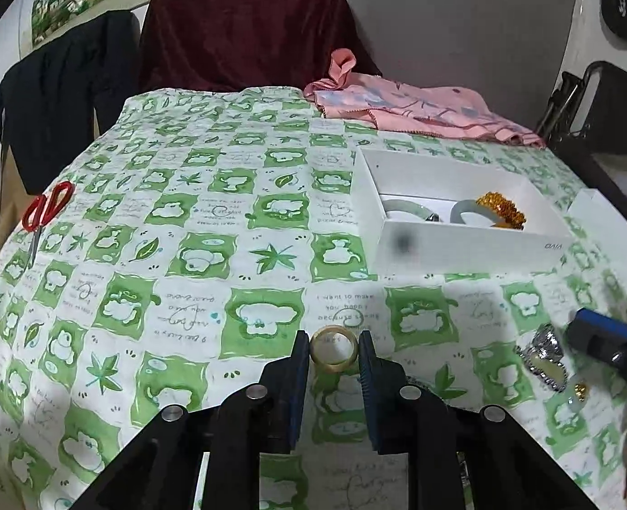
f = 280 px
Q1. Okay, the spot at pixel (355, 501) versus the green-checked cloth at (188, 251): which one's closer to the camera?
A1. the spot at pixel (355, 501)

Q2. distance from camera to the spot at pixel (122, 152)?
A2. around 30.7 cm

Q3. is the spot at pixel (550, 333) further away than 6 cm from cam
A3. yes

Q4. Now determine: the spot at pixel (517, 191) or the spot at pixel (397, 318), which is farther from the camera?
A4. the spot at pixel (517, 191)

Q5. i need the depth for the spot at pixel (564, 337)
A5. around 14.0 cm

